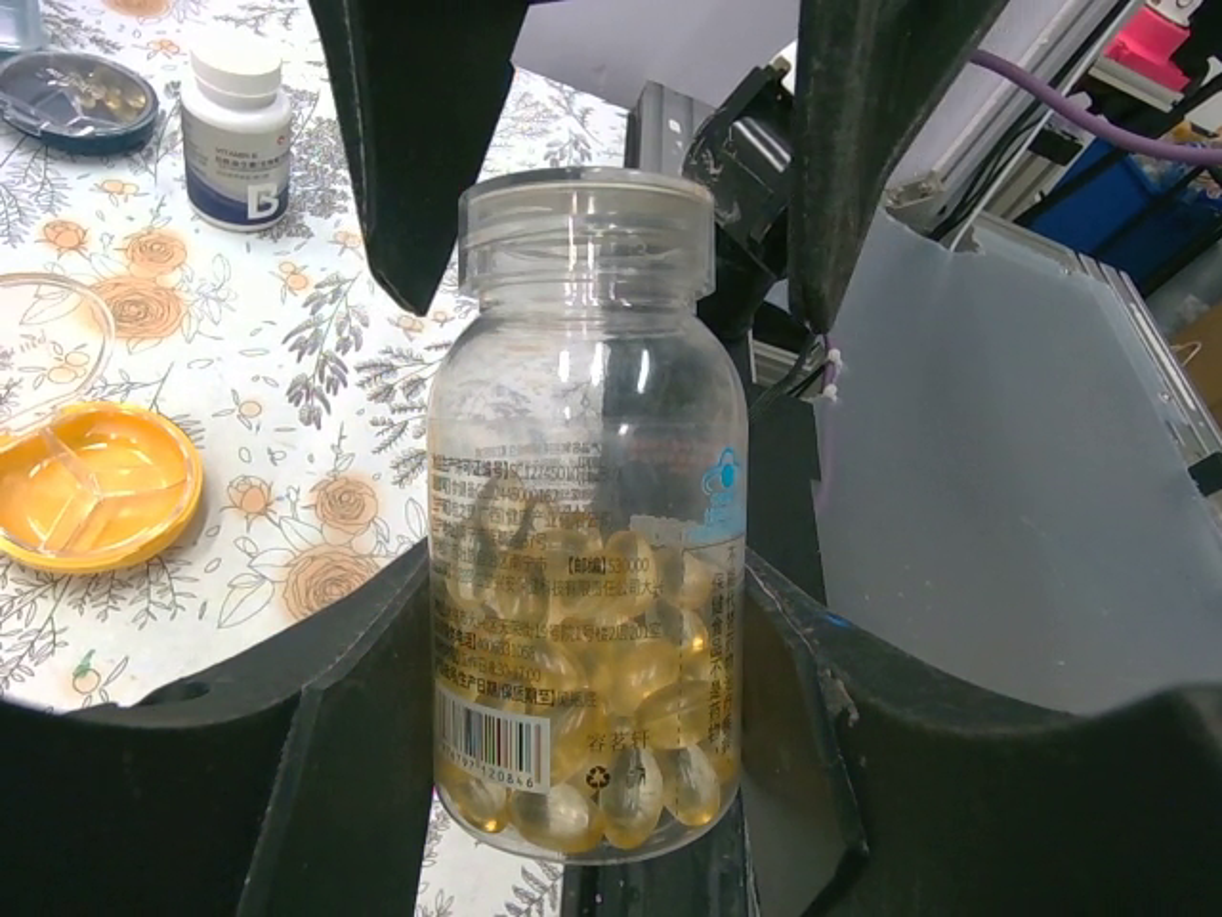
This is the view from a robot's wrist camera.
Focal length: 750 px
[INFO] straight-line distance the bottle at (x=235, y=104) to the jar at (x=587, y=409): 0.339 m
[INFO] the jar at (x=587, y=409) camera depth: 0.102 m
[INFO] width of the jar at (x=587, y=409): 0.047 m
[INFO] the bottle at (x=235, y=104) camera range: 0.348 m
